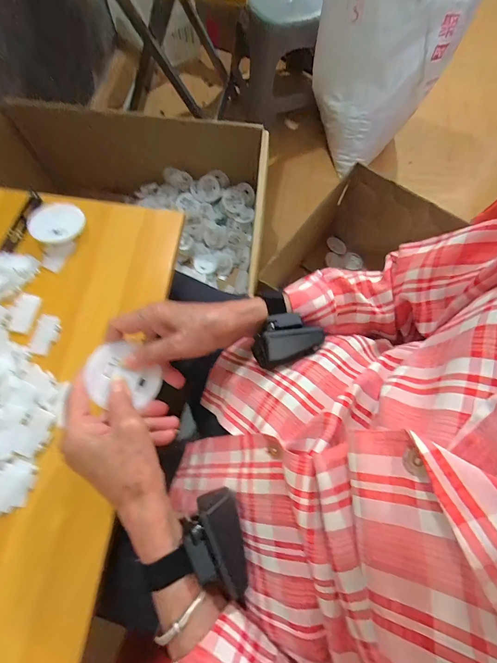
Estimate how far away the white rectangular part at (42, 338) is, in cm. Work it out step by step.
Opposite edges: (53, 316), (37, 355)
Physical size: about 5.2 cm
Size in the image = sqrt((53 - 37)^2 + (355 - 316)^2) = 42 px
Focal length: about 310 px
Depth = focal length * physical size / size in the image = 310 * 5.2 / 42 = 38.4 cm
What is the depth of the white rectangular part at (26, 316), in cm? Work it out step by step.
Opposite edges: (30, 294), (14, 333)
Physical size: about 5.2 cm
Size in the image = sqrt((30 - 14)^2 + (333 - 294)^2) = 42 px
Depth = focal length * physical size / size in the image = 310 * 5.2 / 42 = 38.4 cm
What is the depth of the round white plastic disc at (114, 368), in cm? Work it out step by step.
Opposite edges: (82, 375), (162, 375)
Physical size: about 7.7 cm
Size in the image = 162 - 82 = 80 px
Depth = focal length * physical size / size in the image = 310 * 7.7 / 80 = 29.8 cm
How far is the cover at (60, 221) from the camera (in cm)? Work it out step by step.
Opposite edges: (27, 223), (85, 223)
Physical size: about 7.7 cm
Size in the image = 85 - 27 = 58 px
Depth = focal length * physical size / size in the image = 310 * 7.7 / 58 = 41.2 cm
